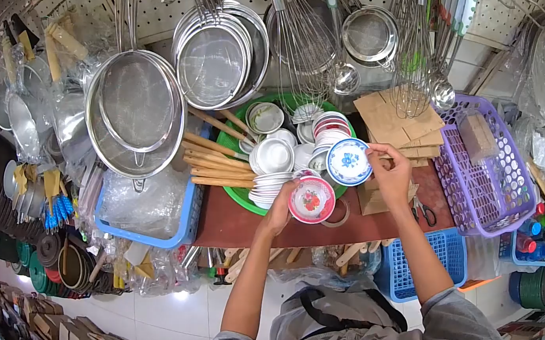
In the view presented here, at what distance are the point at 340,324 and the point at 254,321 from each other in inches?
6.07

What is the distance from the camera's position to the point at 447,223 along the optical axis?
56.5cm

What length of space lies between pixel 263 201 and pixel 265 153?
0.340 ft

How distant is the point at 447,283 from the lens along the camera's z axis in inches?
12.95

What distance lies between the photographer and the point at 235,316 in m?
0.375

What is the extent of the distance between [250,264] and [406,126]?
47.0 centimetres

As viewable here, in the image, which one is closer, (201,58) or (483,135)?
(201,58)

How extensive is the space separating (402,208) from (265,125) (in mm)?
435

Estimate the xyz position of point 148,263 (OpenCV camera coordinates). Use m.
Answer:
(-0.548, 0.407, 0.900)

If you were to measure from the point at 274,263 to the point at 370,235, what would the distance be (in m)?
0.560

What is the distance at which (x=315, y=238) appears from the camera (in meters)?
0.610

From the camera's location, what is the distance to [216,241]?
2.096ft

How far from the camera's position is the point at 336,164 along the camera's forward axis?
45.1 cm

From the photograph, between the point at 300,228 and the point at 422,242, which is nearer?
the point at 422,242

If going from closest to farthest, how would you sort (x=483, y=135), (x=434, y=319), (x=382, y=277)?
(x=434, y=319), (x=483, y=135), (x=382, y=277)

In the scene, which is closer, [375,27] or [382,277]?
[375,27]

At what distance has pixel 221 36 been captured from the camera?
0.314 metres

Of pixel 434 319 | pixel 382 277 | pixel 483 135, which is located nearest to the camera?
pixel 434 319

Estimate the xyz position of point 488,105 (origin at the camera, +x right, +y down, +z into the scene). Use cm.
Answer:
(76.1, -22.4, 57.9)

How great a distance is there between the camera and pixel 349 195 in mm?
648

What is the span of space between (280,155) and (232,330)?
0.376m

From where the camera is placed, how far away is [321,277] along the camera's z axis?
0.909 m

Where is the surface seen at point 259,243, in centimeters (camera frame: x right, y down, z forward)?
(-2.5, 13.3, 42.6)
